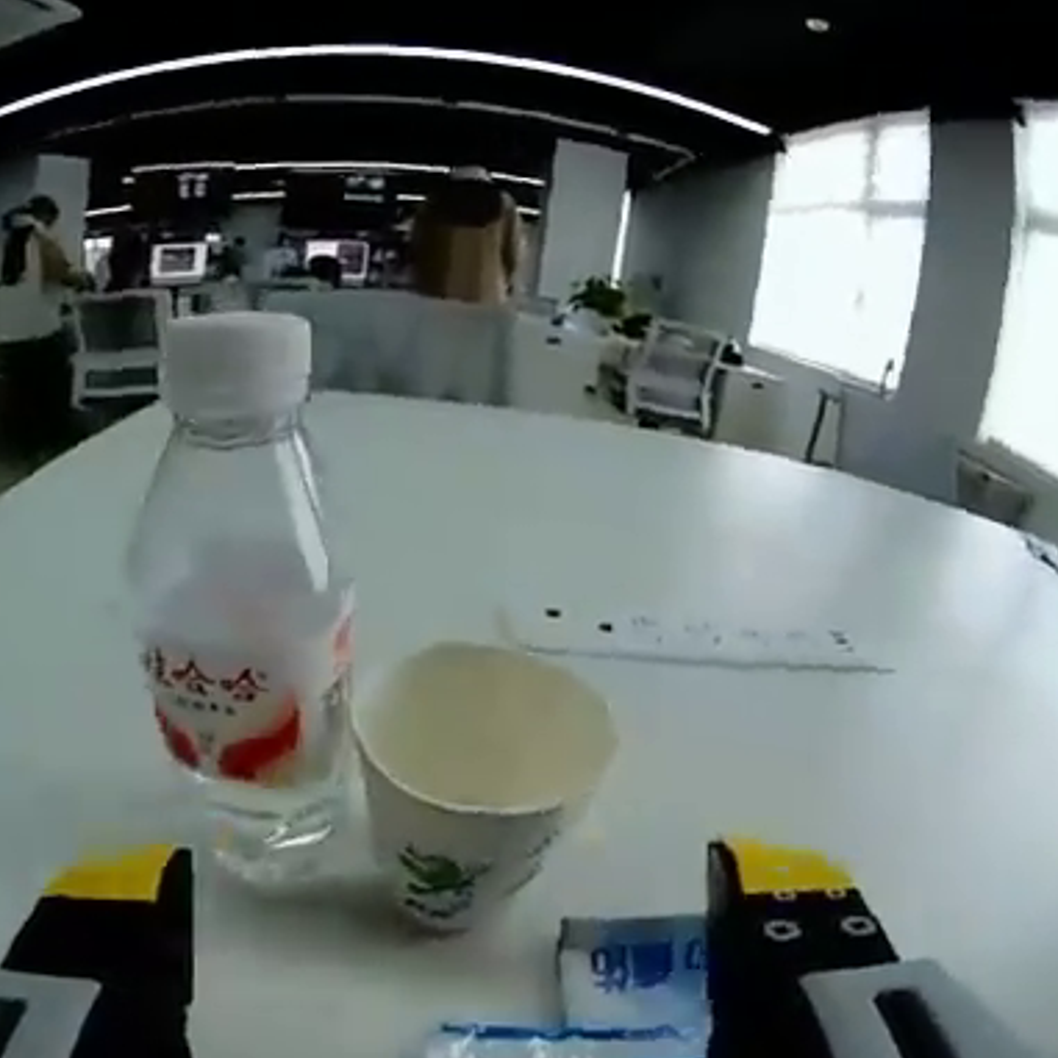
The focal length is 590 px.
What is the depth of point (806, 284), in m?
3.02
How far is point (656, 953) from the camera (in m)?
0.15
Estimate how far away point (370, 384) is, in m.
0.91
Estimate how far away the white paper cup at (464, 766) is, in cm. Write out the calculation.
Actual span ~ 7.7 cm
Edges: (387, 867), (545, 662)
Apparent span = sqrt((545 - 387)**2 + (867 - 662)**2) = 259 px
Distance from the camera = focal length * actual span / apparent span = 590 * 7.7 / 259 = 17.5 cm
